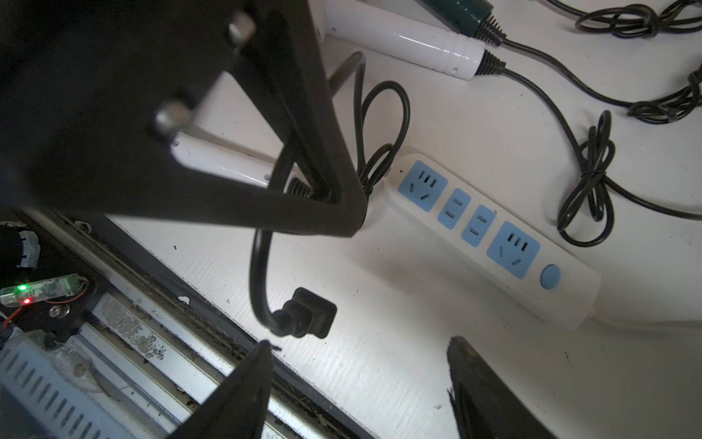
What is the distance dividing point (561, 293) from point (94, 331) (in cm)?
42.4

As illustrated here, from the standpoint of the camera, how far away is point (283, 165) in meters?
0.08

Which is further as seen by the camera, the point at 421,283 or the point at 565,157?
the point at 565,157

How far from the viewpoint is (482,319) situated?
0.735 feet

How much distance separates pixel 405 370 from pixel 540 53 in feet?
1.10

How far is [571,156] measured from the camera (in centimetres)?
25.3

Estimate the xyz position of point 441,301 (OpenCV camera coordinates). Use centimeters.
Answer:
(8.1, 7.3, 22.9)

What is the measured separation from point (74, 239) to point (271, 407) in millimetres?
261

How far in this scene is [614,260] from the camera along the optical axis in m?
0.23

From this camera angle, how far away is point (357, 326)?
228mm

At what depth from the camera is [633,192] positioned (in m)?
0.24

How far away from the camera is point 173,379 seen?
0.735 ft

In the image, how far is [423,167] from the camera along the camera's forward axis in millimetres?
224

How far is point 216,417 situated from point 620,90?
1.382 feet

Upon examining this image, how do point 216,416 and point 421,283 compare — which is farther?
point 421,283

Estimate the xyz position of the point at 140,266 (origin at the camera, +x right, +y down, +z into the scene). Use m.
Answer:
(-0.218, 0.048, 0.250)

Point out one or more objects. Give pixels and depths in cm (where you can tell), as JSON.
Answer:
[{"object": "white power strip", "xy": [493, 235], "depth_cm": 21.1}, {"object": "dangling plug", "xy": [309, 314]}]

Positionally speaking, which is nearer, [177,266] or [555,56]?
[177,266]
